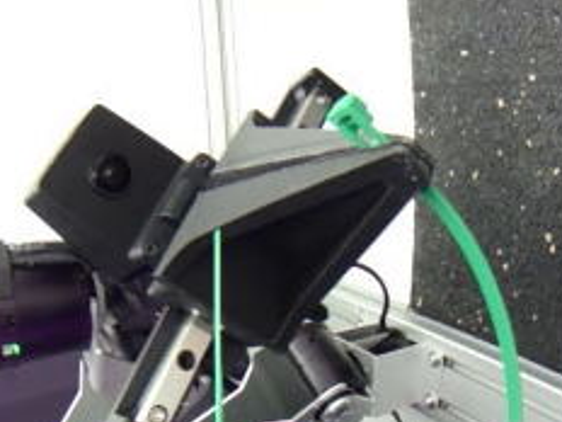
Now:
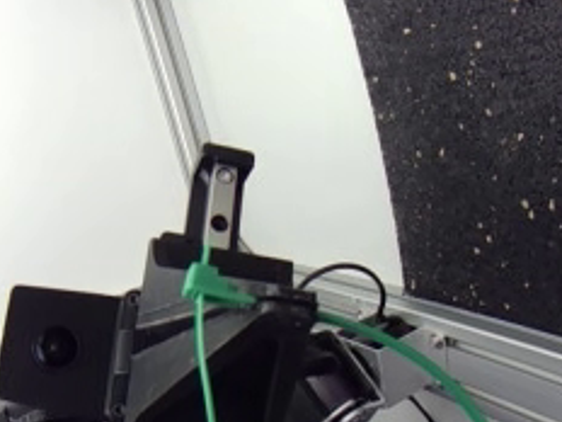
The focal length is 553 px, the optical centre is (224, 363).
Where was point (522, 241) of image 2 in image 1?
[538, 273]
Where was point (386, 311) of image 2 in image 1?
[387, 322]
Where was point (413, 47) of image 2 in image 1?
[466, 69]
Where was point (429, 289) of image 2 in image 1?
[435, 308]
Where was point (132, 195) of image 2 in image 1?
hidden
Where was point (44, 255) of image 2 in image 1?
hidden
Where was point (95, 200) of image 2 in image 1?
hidden
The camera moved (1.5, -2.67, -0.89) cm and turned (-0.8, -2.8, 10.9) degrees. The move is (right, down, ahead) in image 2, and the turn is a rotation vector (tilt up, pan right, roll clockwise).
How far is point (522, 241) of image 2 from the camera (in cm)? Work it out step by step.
Match in image 1: (538, 273)
Lens distortion: too large to triangulate
Estimated depth ~ 35.1 cm
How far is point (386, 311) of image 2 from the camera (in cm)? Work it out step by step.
Match in image 1: (387, 322)
Lens distortion: too large to triangulate
Estimated depth ~ 49.0 cm
